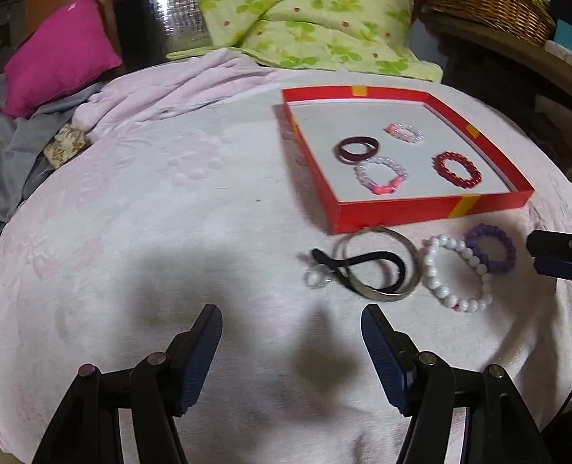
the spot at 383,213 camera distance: 180 millimeters
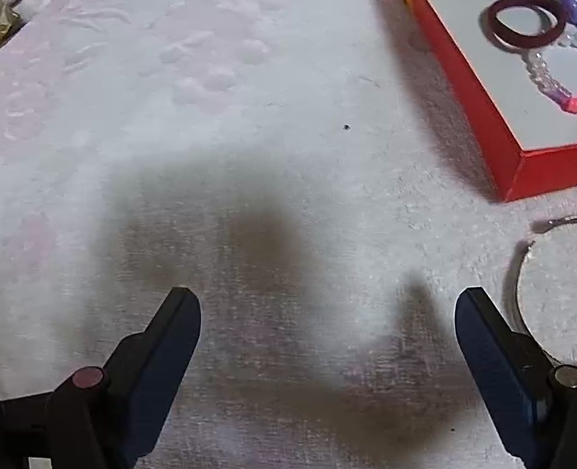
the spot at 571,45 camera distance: 162 millimeters
